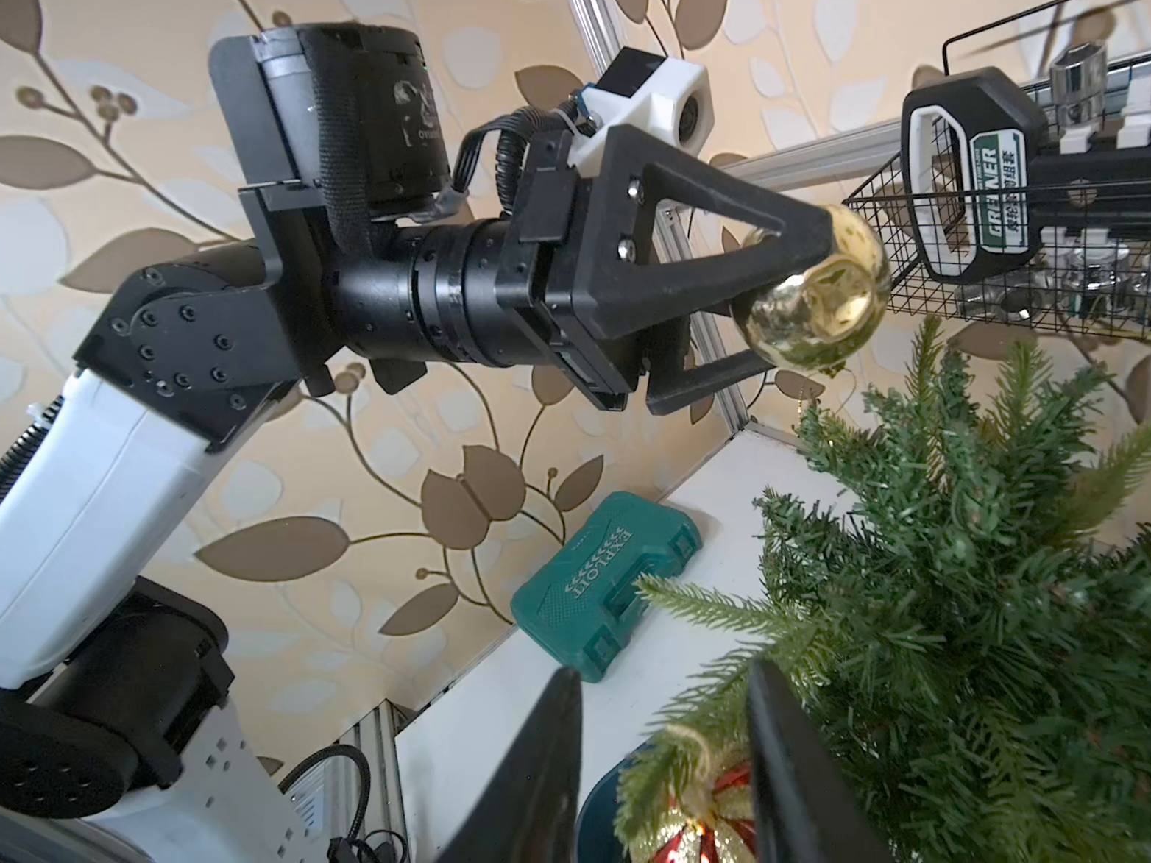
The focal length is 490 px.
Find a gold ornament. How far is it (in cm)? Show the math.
Pixel: (829, 315)
Opposite edges: (794, 275), (872, 334)
Span in pixels = √((872 - 794)² + (334 - 275)²) = 98 px
Physical span ≈ 3.4 cm
Distance = focal length × physical span / span in pixels = 490 × 3.4 / 98 = 17.0 cm
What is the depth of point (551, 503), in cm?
84.3
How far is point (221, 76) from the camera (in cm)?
17.9
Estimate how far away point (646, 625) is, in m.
0.670
